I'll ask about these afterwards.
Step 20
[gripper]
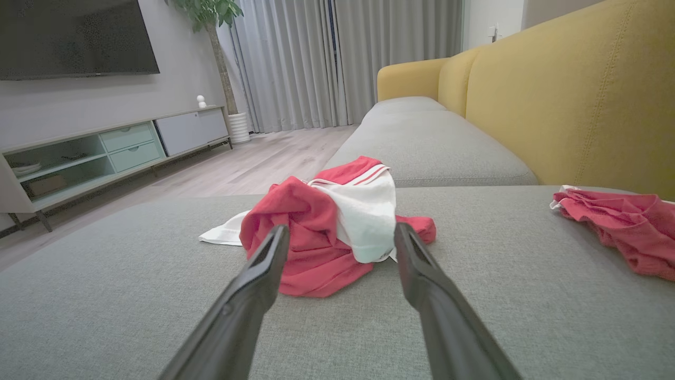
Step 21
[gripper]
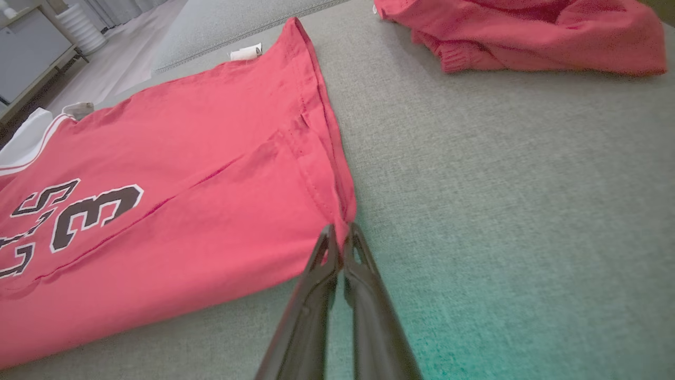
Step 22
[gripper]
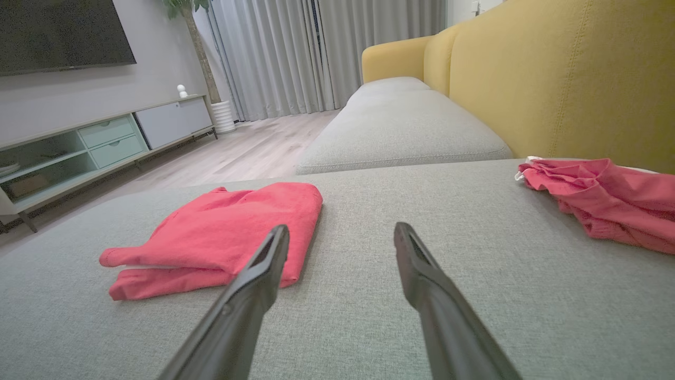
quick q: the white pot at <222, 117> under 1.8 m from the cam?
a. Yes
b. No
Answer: b
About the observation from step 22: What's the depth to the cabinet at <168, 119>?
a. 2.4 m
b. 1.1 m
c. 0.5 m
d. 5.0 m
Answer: a
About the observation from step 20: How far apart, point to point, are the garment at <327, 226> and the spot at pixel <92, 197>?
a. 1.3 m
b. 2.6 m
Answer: b
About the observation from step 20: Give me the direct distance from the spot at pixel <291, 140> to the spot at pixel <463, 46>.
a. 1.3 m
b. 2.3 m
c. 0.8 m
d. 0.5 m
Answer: b
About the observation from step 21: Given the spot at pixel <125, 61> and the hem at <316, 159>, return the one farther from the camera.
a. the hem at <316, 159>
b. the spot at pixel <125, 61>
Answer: b
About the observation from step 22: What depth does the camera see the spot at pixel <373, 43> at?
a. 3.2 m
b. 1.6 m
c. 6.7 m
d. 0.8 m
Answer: a
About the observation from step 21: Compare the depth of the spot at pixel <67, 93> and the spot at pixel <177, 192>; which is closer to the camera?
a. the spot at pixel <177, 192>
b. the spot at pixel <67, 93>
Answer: a
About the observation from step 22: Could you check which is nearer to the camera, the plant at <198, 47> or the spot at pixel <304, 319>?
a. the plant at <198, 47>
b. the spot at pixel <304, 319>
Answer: b
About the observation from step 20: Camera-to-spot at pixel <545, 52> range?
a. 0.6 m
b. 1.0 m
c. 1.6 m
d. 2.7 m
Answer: a
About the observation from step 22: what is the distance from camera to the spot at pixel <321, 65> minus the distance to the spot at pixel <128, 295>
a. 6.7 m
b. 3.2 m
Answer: b
